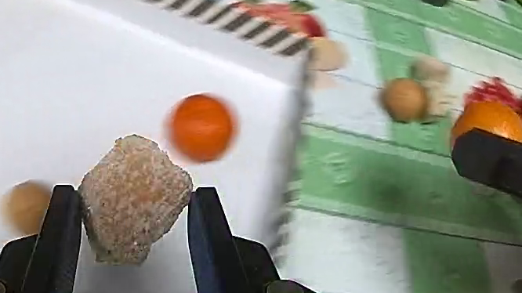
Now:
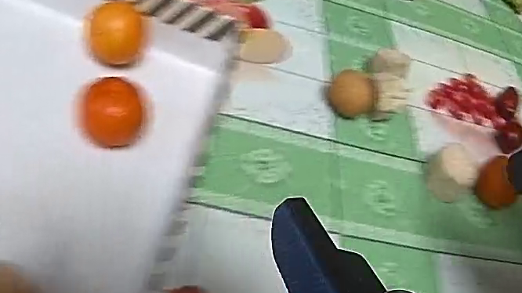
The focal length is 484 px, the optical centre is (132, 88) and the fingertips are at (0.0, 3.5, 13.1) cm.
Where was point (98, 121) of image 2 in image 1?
[191, 136]
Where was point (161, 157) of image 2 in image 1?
[252, 167]
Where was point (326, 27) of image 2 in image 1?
[372, 34]
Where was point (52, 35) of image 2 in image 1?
[127, 47]
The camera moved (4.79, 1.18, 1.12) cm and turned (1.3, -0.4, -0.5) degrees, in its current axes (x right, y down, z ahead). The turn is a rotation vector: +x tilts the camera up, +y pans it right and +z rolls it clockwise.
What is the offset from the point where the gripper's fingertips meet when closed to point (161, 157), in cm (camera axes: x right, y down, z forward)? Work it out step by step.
Match in image 1: (252, 167)
Lens distortion: small
Without the rotation = (252, 167) rotated by (-1.3, 0.4, 0.5) degrees = (255, 180)
Disparity in x = 255 - 161 = 94 px
Pixels from centre = 255 - 132 = 123 px
Depth = (focal length * move right - pixels from centre * move ahead) / disparity = (484 * 4.79 - 123 * 1.12) / 94 = (2318.36 - 137.76) / 94 = 2180.6 / 94 = 23.2 cm
Right of the camera = (x - centre x) * depth / focal length = (161 - 132) * 23.2 / 484 = 1.4 cm
Down from the camera = (y - centre y) * depth / focal length = (157 - 88) * 23.2 / 484 = 3.3 cm
From the fingertips = (right, down, depth) - fingertips = (1.4, 3.3, 23.2) - (0.0, 3.5, 13.1) = (1.4, -0.2, 10.1) cm
Would the fingertips close on that exact spot? no
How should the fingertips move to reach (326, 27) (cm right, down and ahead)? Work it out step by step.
Match in image 1: (372, 34)
Lens distortion: too large to triangulate
Depth ≈ 32.5 cm
Right of the camera ≈ 13.9 cm
Down from the camera ≈ -4.4 cm
From the fingertips = (right, down, depth) - fingertips = (13.9, -4.4, 32.5) - (0.0, 3.5, 13.1) = (13.9, -7.9, 19.4) cm
Would the fingertips close on that exact spot? no
